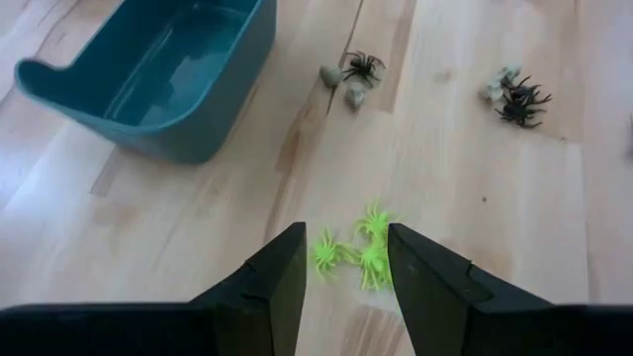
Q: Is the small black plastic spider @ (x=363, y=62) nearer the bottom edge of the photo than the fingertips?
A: No.
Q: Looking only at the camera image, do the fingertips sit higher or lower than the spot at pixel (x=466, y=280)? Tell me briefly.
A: In the camera image, the fingertips appear higher than the spot at pixel (x=466, y=280).
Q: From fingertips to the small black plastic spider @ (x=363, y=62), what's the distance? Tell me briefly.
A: It's 170 mm.
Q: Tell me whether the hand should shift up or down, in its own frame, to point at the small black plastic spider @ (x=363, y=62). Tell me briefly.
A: Move up.
